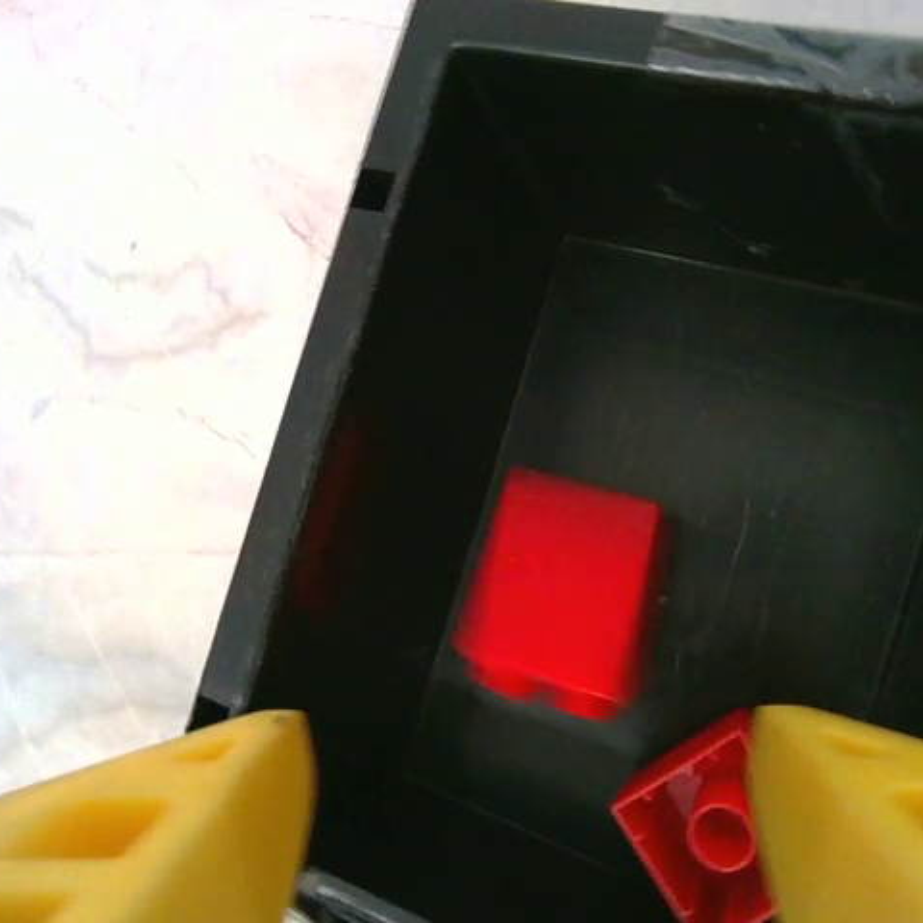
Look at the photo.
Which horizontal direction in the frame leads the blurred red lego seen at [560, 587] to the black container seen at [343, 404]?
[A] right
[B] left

B

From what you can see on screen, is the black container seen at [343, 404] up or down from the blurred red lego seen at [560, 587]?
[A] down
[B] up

B

